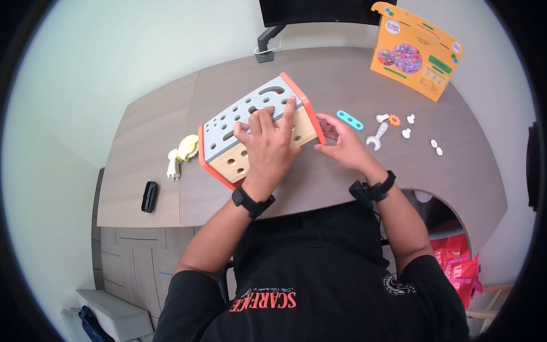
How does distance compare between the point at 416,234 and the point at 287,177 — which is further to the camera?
the point at 287,177

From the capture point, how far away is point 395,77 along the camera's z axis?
599 millimetres

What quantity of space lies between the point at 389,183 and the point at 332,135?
0.598 feet

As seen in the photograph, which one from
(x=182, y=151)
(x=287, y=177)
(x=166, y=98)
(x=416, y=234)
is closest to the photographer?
(x=416, y=234)

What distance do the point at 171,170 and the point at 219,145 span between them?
11.06 inches

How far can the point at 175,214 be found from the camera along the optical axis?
0.48 meters

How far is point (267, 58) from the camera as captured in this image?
735mm

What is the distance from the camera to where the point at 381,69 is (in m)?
0.61

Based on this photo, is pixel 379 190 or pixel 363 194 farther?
pixel 363 194

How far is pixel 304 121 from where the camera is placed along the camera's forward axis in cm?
32.7

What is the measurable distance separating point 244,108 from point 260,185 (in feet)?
0.56

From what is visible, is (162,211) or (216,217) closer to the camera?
(216,217)

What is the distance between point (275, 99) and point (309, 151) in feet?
0.69

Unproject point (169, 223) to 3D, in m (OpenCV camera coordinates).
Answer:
(-0.328, 0.169, 0.471)

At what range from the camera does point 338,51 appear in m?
0.73

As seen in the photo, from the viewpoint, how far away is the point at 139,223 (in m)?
0.48

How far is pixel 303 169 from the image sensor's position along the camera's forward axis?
478 mm

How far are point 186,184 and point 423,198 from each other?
1563 millimetres

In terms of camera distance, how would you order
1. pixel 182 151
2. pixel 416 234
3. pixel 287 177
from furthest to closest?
pixel 182 151 → pixel 287 177 → pixel 416 234

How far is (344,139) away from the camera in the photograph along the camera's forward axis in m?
0.32

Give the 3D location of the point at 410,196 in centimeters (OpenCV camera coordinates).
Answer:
(103.4, 20.2, 102.2)

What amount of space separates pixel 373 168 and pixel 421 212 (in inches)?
49.24

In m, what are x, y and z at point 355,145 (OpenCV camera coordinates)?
(0.159, -0.048, 0.315)
